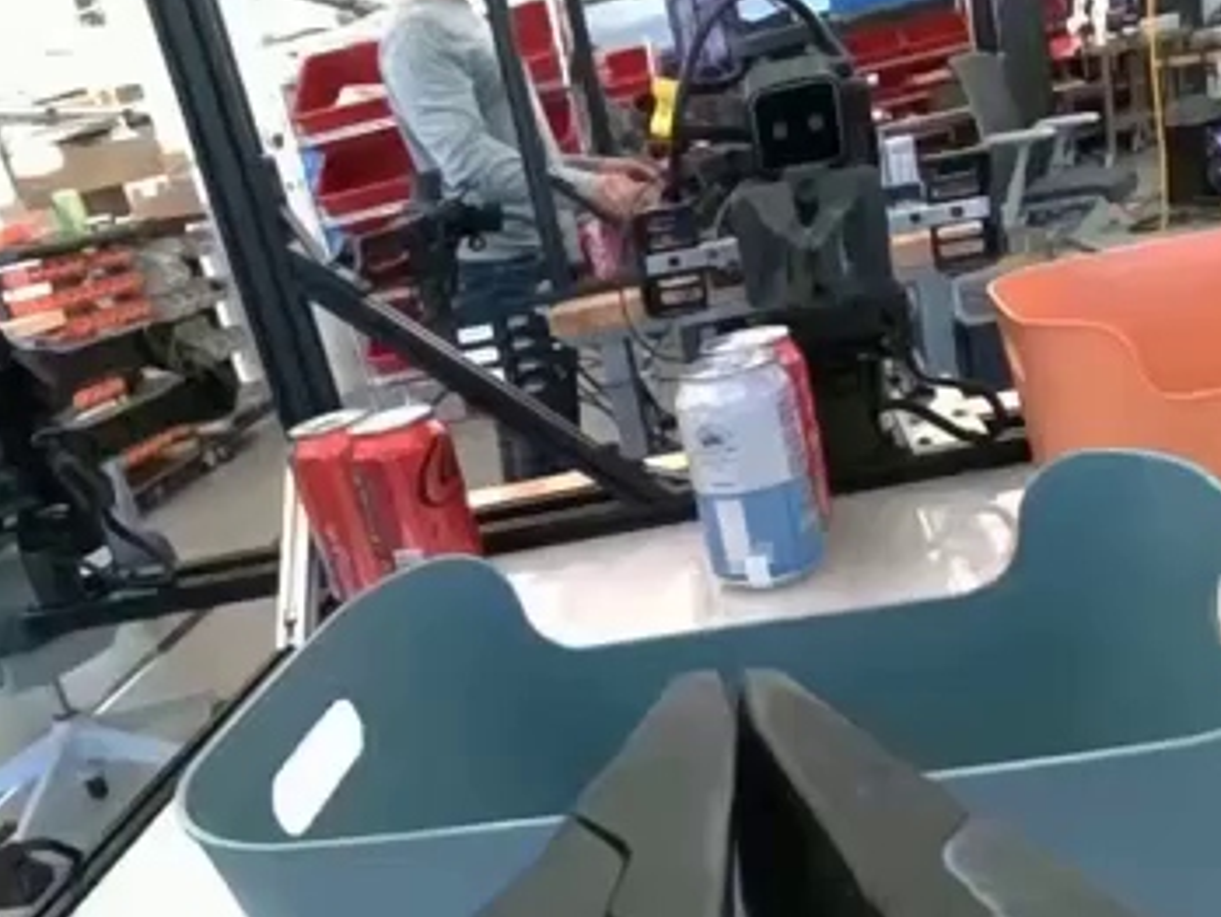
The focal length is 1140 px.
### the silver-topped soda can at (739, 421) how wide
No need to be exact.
approximately 61 mm

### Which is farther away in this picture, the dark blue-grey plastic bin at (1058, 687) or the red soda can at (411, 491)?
the red soda can

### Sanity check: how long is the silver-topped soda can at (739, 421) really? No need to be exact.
approximately 129 mm

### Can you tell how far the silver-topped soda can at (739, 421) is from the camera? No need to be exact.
approximately 606 mm

